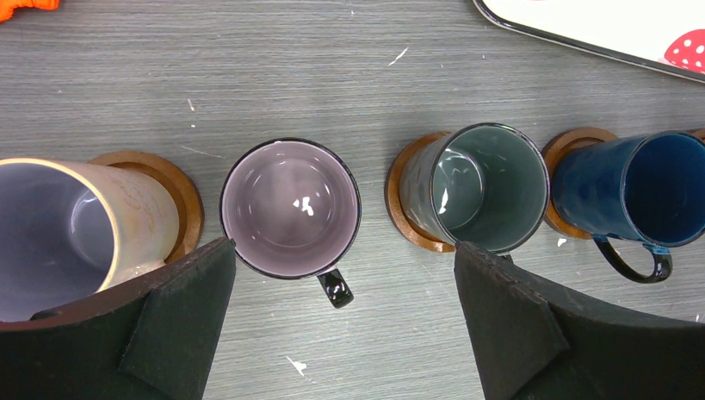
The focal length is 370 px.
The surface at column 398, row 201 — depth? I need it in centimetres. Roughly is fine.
33 cm
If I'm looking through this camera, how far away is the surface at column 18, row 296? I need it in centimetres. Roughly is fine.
21 cm
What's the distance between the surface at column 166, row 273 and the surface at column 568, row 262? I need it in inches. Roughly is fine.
15 in
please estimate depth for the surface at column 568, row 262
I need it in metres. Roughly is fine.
0.37 m
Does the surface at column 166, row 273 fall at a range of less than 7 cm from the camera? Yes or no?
no
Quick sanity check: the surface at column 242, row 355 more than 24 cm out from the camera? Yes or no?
yes
